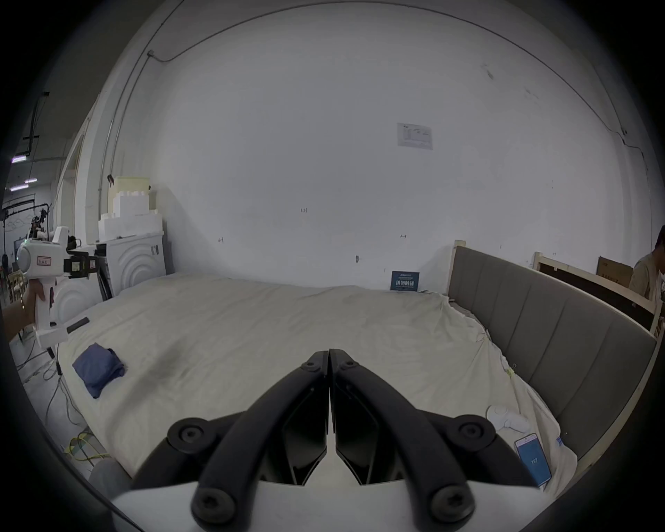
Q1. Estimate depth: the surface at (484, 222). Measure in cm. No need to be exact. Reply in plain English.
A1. From where the picture was taken, the surface at (484, 222) is about 107 cm away.

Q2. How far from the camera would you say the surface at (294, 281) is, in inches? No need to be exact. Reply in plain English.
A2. The surface at (294, 281) sits 52 in from the camera.

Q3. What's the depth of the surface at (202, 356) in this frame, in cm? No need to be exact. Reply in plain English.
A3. The distance between the lens and the surface at (202, 356) is 47 cm.

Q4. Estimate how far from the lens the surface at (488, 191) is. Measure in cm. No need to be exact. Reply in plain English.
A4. The distance between the lens and the surface at (488, 191) is 102 cm.

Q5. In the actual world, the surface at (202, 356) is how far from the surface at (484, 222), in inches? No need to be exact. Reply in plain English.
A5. A string stretched from the surface at (202, 356) to the surface at (484, 222) would measure 65 in.

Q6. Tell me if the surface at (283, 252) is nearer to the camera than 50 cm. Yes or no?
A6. no

